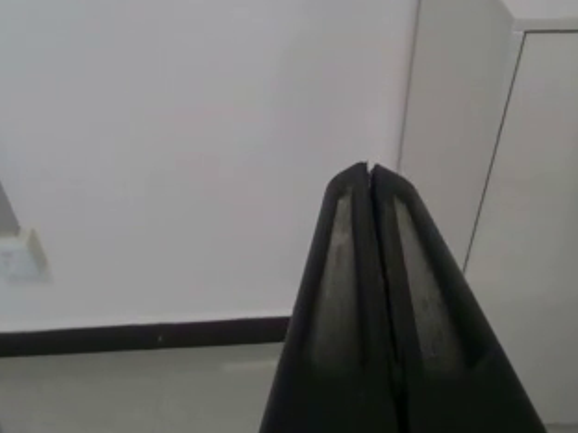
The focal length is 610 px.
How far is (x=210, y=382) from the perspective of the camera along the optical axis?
1.022 meters

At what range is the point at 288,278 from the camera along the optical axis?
3.125 feet

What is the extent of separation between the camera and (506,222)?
20.54 inches

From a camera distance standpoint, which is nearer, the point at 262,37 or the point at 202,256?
the point at 262,37

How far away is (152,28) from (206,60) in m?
0.067

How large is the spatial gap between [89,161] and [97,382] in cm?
42.3

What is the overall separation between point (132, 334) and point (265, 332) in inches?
8.70

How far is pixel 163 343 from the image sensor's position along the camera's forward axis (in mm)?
1051

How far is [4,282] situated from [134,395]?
271mm

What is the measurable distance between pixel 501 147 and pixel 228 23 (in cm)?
35.2

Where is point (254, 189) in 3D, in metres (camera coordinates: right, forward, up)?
(-0.046, 0.837, 0.037)

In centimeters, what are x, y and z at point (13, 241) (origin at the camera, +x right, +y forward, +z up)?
(-37.6, 85.6, -3.4)

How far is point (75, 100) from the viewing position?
0.729 meters

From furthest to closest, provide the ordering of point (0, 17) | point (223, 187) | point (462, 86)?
point (223, 187)
point (0, 17)
point (462, 86)

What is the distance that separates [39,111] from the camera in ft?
2.417

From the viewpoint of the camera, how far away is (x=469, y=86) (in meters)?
0.505

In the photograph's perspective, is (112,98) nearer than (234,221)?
Yes

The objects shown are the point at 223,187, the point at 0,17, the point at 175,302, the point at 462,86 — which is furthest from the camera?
the point at 175,302

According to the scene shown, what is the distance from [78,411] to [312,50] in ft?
2.257

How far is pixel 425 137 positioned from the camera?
667 mm

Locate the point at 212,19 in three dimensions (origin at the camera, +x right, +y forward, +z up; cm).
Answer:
(-8.3, 67.0, 21.6)

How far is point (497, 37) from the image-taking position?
434 millimetres

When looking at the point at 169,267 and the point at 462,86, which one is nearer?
the point at 462,86
